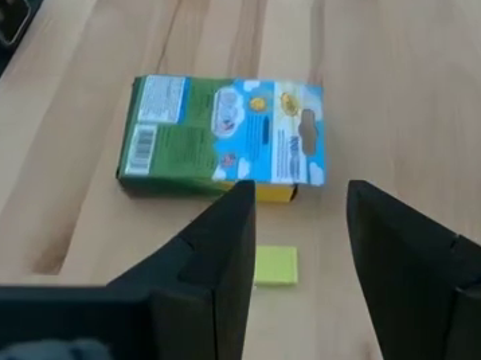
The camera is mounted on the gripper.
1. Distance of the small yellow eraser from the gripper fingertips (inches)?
6 inches.
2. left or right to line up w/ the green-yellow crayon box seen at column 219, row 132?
Left.
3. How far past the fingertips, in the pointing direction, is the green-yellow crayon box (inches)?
6 inches.
